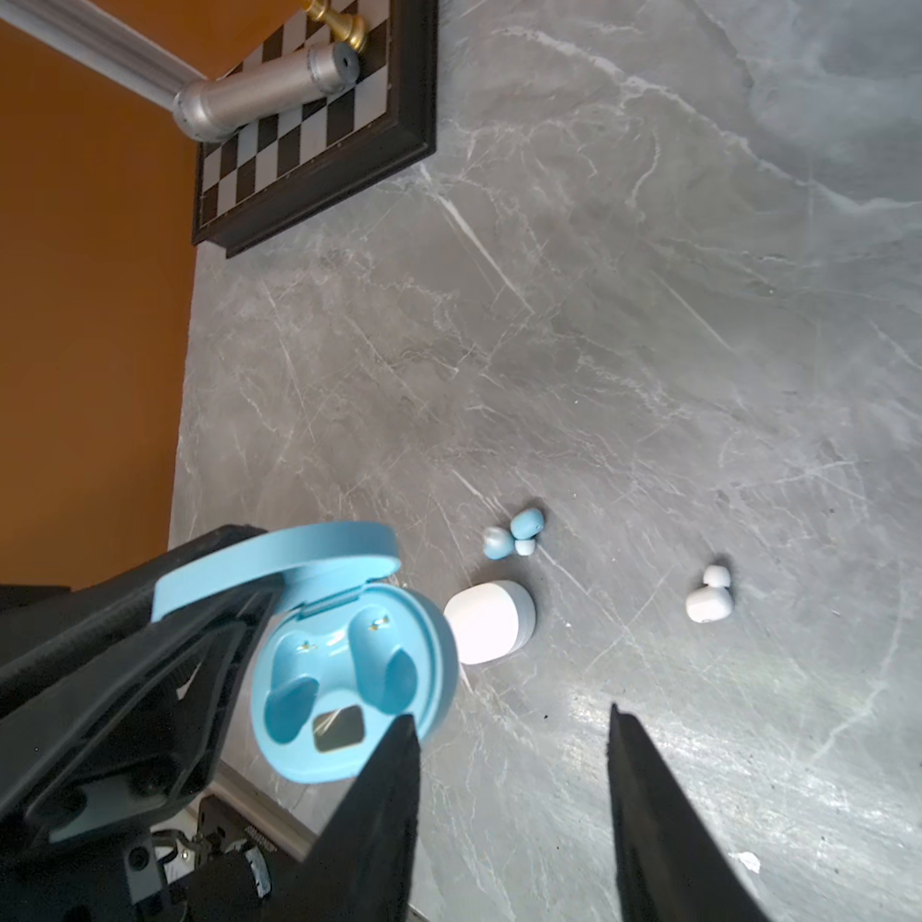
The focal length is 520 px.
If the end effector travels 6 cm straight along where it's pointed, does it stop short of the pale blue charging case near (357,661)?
No

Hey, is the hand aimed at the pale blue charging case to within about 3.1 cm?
No

